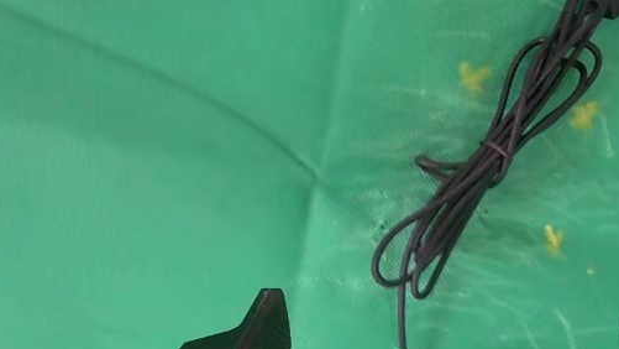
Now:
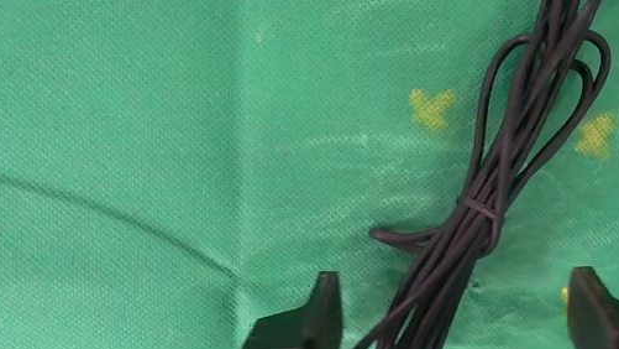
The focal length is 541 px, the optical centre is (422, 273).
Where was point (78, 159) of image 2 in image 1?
[221, 73]
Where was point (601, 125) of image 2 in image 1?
[589, 109]
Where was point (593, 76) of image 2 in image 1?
[588, 73]
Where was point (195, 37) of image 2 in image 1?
[319, 0]
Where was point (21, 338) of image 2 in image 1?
[154, 198]
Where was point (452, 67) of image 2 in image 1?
[492, 51]
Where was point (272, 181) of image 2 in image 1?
[354, 111]
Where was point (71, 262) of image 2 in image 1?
[201, 148]
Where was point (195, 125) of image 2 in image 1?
[307, 62]
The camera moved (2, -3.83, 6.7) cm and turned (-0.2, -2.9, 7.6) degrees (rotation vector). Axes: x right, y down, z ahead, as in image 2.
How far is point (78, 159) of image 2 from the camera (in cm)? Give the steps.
In image 1: (221, 73)
Lens distortion: small
Corrected for the turn = (221, 73) rotated by (0.2, 2.9, -7.6) degrees = (227, 101)
Disparity in x = 227 - 78 = 149 px
Pixels from centre = 227 - 422 = -195 px
Depth = (focal length * move right - pixels from centre * move ahead) / disparity = (541 * 2 - (-195) * 6.7) / 149 = (1082 - (-1306.5)) / 149 = 2388.5 / 149 = 16.0 cm
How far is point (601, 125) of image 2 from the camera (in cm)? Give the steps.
In image 1: (589, 109)
Lens distortion: small
Corrected for the turn = (589, 109) rotated by (0.2, 2.9, -7.6) degrees = (596, 81)
Disparity in y = 81 - 125 = -44 px
Pixels from centre = 81 - 273 = -192 px
Depth = (focal length * move down - pixels from centre * move ahead) / disparity = (541 * (-3.83) - (-192) * 6.7) / (-44) = (-2072.03 - (-1286.4)) / (-44) = -785.63 / (-44) = 17.9 cm
